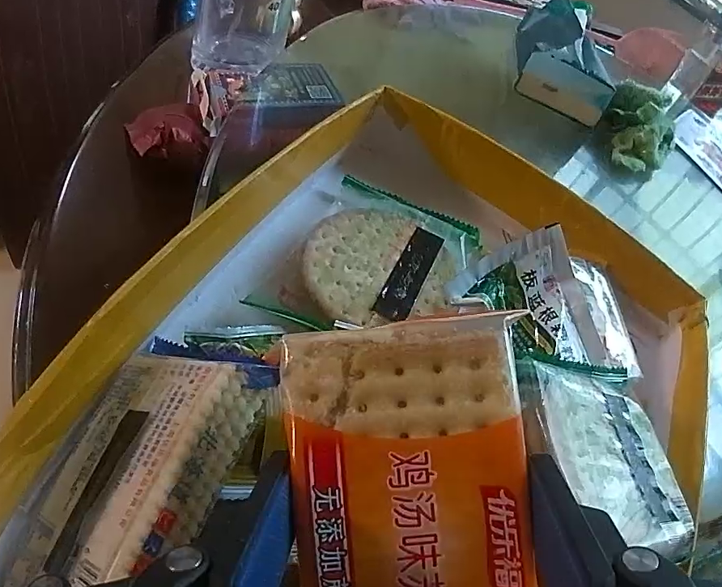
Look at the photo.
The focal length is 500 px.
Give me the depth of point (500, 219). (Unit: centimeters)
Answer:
It's roughly 28.1 cm from the lens.
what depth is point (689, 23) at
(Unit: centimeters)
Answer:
It's roughly 120.2 cm from the lens.
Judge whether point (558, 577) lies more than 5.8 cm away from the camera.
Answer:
yep
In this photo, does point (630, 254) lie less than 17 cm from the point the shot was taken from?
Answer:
nope
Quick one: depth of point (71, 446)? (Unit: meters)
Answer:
The camera is 0.139 m from point (71, 446).
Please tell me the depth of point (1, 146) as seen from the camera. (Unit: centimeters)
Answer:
87.9 cm.
